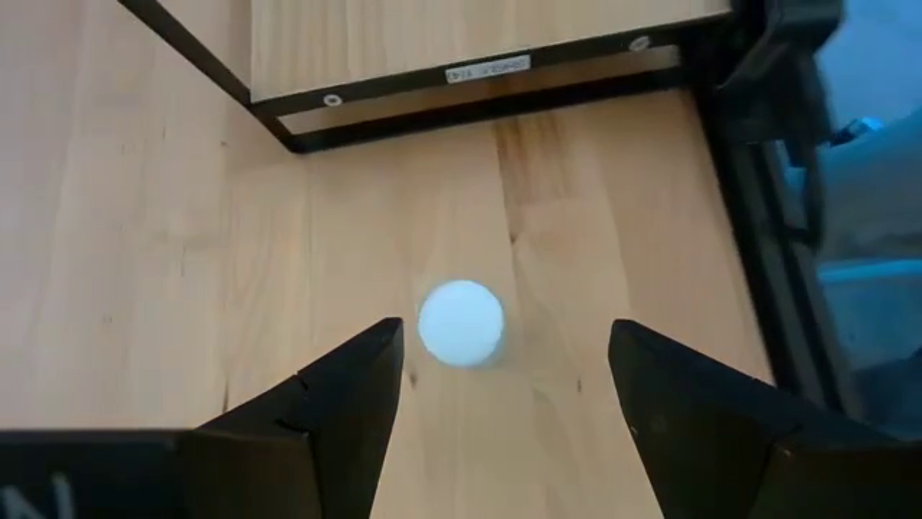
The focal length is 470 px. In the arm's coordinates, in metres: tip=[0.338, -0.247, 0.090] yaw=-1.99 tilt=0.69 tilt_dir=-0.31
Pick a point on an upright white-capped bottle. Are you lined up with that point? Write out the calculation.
Upright white-capped bottle: at (461, 320)
Spot straight below the gripper: (509, 381)
Error right in the picture ≈ -0.013 m
Error up in the picture ≈ 0.013 m
Picture right, in the arm's axes = (cos(yaw), sin(yaw)) = (cos(-1.99), sin(-1.99)) = (-0.407, -0.913)
Picture up, in the arm's axes = (-sin(yaw), cos(yaw)) = (0.913, -0.407)
Move = error right × picture right + error up × picture up = -0.013 × (-0.407, -0.913) + 0.013 × (0.913, -0.407) = (0.017, 0.007) m
Goal = tip + move = (0.338, -0.247) + (0.017, 0.007) = (0.355, -0.240) m
Length of the move = √(0.017² + 0.007²) = 0.018 m
Lined up (within 0.02 m)? 0.018 < 0.02, so yes
